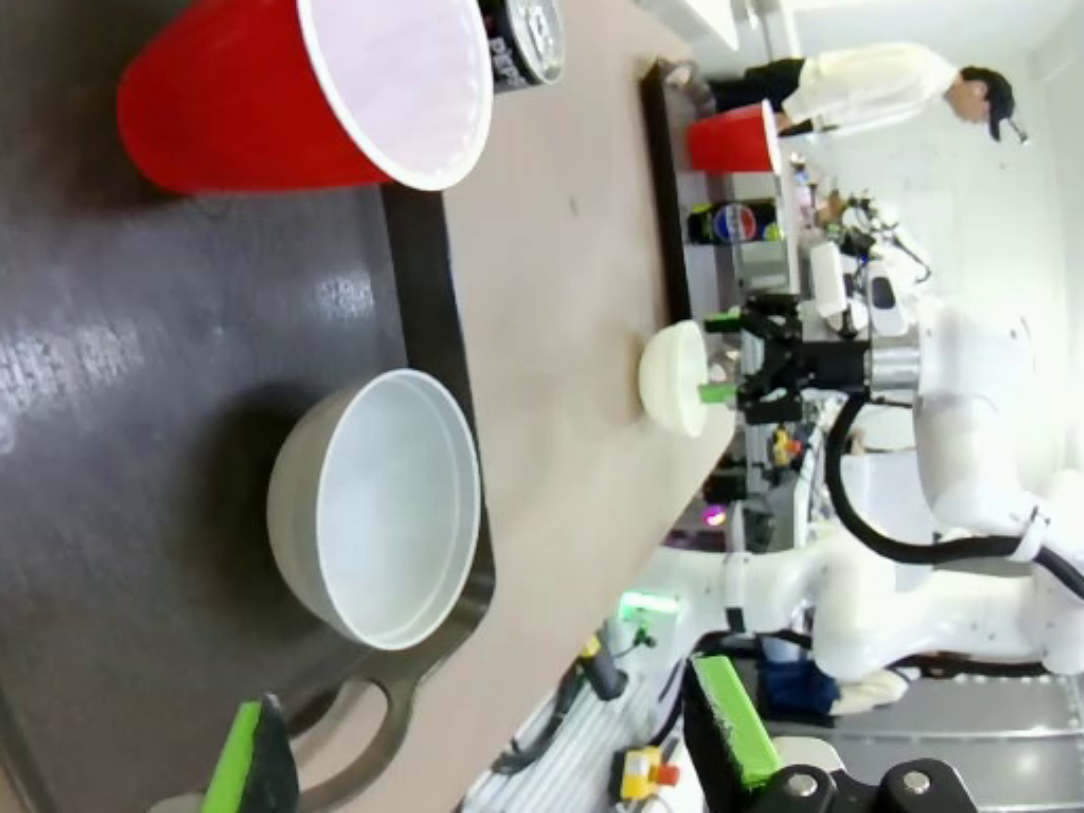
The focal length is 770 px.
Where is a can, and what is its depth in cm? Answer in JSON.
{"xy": [524, 20], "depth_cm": 32.8}
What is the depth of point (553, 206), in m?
0.574
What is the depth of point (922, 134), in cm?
382.9
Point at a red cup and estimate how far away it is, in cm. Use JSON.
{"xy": [316, 56], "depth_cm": 17.6}
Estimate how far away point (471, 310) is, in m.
0.463
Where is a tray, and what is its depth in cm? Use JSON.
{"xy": [104, 348], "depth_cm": 24.2}
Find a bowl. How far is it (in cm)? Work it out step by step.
Location: (373, 496)
Endpoints: (373, 380), (373, 646)
Size in the image = 646 - 380 = 266 px
Real size: about 11.0 cm
Distance from the camera = focal length * real size / size in the image = 770 * 11.0 / 266 = 31.8 cm
